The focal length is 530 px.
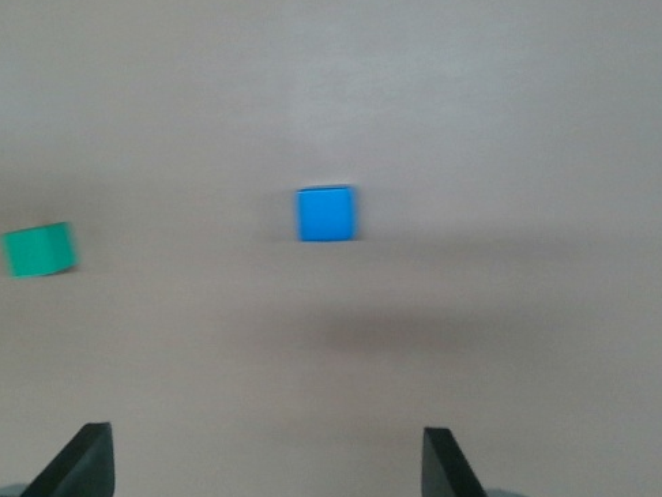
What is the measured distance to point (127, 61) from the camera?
1.754 ft

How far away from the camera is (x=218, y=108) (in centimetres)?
53.3

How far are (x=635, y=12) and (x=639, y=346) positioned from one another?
313mm

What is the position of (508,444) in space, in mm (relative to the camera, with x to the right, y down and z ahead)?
(188, 208, 566)

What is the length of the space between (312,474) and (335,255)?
25.8 cm

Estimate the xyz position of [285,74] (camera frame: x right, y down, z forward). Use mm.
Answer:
(-46, -173, 519)

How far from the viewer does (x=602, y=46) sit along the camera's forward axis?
0.484 meters

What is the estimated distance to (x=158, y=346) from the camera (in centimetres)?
59.3

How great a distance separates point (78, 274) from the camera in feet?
1.929

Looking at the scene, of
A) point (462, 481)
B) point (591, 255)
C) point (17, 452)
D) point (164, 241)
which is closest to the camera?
point (462, 481)

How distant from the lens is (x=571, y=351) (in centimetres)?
54.0

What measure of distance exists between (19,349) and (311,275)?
0.371m

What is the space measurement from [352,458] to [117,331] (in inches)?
11.92

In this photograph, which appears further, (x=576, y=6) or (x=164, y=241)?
(x=164, y=241)

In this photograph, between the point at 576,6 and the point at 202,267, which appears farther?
the point at 202,267

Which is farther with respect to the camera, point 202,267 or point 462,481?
point 202,267

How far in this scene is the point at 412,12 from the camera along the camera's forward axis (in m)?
0.495

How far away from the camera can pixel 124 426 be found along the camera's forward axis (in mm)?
619

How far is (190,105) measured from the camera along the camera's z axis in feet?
1.759

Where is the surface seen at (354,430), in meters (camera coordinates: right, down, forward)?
(0.026, 0.202, 0.584)

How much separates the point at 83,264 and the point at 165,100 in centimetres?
21.0

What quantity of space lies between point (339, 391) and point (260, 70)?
0.348m

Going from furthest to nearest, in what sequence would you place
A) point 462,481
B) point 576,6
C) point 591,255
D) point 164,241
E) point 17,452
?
point 17,452 > point 164,241 > point 591,255 > point 576,6 > point 462,481
